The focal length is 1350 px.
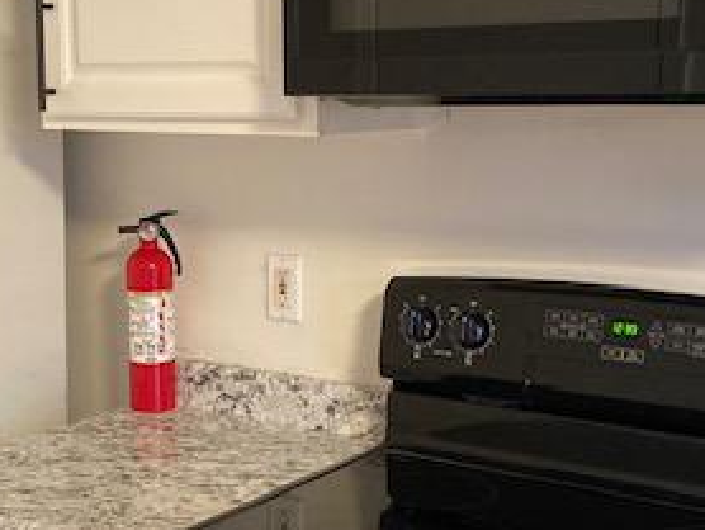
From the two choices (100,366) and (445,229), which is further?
(100,366)

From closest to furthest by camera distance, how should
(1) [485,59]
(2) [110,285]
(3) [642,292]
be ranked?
(1) [485,59], (3) [642,292], (2) [110,285]

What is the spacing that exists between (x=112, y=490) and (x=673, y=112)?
35.5 inches

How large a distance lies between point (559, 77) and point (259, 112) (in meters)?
0.46

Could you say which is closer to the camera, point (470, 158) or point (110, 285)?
point (470, 158)

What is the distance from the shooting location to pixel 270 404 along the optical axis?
2190mm

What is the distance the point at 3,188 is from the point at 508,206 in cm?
84

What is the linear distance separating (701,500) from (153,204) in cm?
108

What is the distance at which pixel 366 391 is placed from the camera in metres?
2.11

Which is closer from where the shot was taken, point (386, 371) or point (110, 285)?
point (386, 371)

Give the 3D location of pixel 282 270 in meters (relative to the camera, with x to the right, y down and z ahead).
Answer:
(-0.11, 0.01, 2.19)

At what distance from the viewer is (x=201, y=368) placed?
2.27 meters

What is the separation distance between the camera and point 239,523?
1.68 metres

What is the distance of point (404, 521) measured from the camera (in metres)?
1.72

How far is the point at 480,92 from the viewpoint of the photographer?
1.56 m

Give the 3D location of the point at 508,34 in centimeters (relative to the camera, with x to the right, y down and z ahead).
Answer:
(17, -26, 154)

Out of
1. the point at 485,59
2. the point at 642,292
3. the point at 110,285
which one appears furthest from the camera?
the point at 110,285

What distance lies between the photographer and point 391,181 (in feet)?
6.81

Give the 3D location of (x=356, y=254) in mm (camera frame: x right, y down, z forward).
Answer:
(5, -16, 2123)

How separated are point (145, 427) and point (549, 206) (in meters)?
0.73

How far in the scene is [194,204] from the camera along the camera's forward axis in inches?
90.8

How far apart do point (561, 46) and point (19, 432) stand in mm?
1223

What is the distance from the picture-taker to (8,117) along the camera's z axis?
7.28 feet
